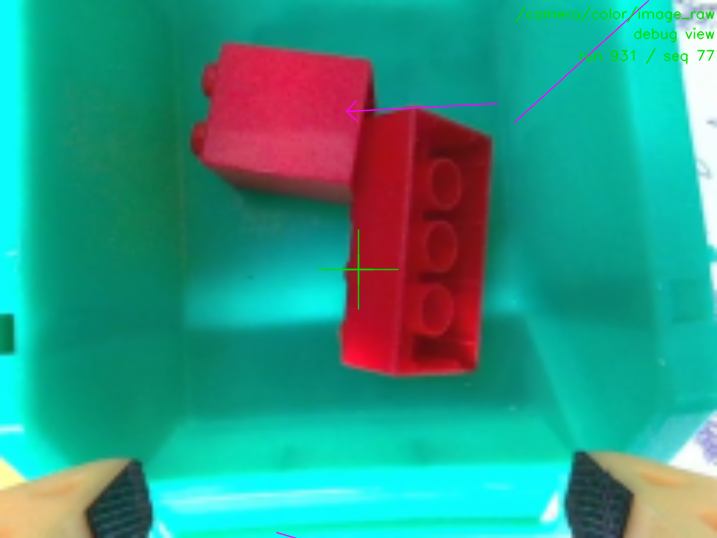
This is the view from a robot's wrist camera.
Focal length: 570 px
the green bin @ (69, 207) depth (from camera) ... 112 mm
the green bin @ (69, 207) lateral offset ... 56 mm to the left
